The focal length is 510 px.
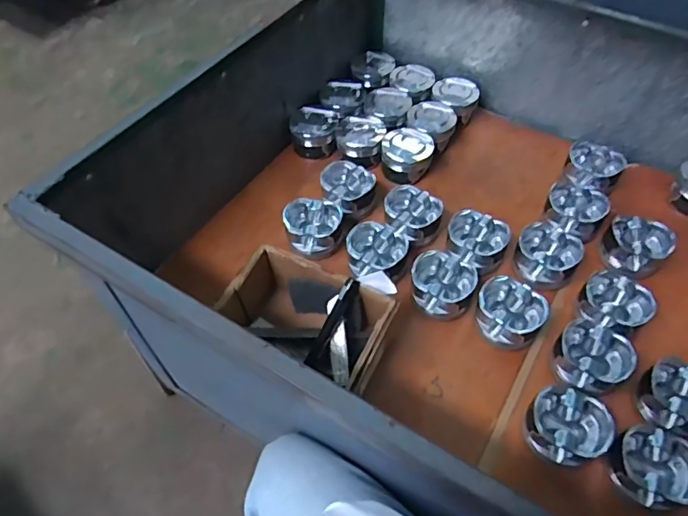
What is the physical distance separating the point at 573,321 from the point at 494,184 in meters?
0.276

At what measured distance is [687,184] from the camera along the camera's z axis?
75.7cm

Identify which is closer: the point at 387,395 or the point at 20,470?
the point at 387,395

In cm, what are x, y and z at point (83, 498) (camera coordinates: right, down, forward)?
(-51.5, 47.6, 101.1)

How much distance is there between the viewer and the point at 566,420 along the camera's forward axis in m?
0.589

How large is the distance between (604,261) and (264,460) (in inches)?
20.88

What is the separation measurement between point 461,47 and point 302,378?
0.721 m

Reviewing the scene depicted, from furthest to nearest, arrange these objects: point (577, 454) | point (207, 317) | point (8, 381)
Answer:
point (8, 381)
point (577, 454)
point (207, 317)

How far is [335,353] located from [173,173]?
0.330 meters

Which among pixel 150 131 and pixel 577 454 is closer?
pixel 577 454

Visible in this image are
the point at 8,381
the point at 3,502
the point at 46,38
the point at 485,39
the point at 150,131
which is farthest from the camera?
the point at 46,38

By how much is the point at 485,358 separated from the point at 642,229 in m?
0.296

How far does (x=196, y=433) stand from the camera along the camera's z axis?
3.406 ft

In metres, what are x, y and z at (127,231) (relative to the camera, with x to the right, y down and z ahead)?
(-0.274, -0.034, 0.648)

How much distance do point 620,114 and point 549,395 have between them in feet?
1.695

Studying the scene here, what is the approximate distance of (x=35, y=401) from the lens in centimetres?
111.4

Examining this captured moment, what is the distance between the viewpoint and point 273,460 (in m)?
0.562

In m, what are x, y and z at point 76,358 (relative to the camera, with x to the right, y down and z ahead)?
(-0.606, 0.228, 1.160)

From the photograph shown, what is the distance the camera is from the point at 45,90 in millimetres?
1653

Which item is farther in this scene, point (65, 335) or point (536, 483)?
point (65, 335)

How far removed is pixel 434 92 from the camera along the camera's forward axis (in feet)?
2.983

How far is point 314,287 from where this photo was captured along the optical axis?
2.115 feet

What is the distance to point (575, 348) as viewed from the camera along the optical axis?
2.092 ft
